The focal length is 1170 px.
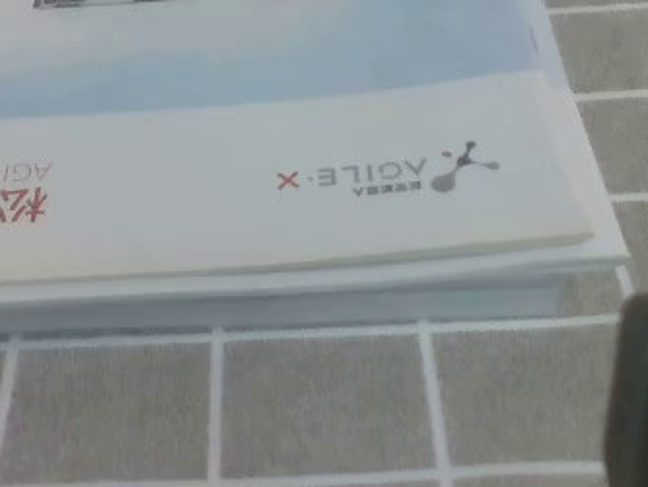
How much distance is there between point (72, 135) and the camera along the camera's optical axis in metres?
0.293

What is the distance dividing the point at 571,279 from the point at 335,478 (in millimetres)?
75

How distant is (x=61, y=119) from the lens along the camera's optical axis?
0.975ft

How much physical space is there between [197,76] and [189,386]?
0.088 metres

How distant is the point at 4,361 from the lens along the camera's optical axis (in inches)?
10.55

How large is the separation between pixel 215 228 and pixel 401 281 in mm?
45

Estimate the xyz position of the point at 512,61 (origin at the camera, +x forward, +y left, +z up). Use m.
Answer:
(0.302, -0.048, 0.047)

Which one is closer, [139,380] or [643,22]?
[139,380]

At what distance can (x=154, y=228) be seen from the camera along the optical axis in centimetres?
27.1

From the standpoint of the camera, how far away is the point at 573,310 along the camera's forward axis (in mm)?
274

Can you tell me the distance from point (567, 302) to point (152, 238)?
0.096 metres

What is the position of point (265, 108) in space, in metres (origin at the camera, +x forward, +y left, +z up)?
(0.297, 0.015, 0.034)

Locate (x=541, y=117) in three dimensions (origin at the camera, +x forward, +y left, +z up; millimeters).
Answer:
(288, -53, 31)

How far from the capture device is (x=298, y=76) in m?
0.304

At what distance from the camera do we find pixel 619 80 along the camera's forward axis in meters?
0.328

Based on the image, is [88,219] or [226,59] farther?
[226,59]

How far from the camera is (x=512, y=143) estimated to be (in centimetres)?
28.2

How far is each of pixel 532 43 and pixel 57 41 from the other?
0.128 meters

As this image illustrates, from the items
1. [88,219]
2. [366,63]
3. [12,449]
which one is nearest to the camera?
[12,449]

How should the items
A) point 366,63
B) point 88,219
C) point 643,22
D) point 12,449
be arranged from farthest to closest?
point 643,22 > point 366,63 > point 88,219 > point 12,449

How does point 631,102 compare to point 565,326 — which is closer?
point 565,326

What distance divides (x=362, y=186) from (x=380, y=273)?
0.083ft

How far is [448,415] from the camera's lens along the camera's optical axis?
25.5 cm
